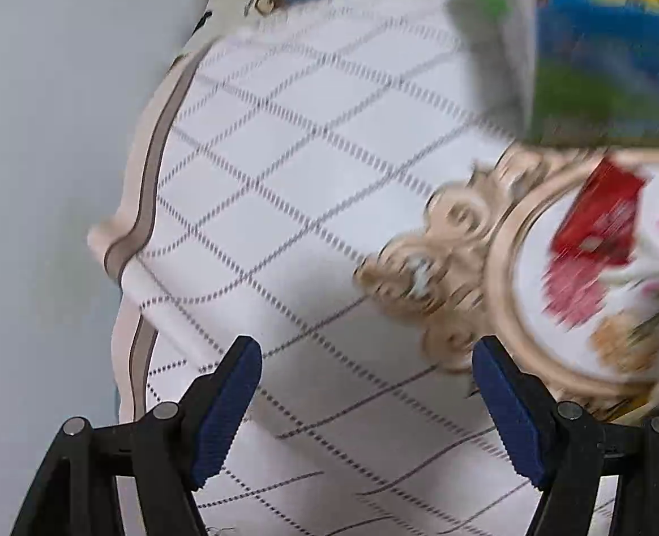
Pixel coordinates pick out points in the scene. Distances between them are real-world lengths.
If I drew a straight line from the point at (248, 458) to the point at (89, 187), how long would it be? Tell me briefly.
approx 66.5 cm
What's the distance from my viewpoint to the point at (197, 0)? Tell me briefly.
76.8 cm, roughly.
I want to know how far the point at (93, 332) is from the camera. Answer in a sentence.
The depth is 59.5 cm.
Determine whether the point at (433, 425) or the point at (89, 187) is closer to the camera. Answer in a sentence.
The point at (433, 425) is closer.
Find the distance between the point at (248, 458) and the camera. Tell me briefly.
Around 19.3 cm.
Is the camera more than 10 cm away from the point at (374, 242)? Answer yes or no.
yes
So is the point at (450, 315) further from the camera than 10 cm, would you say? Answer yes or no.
yes
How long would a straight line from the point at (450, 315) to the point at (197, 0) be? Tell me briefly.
Best guess: 111.9 cm.
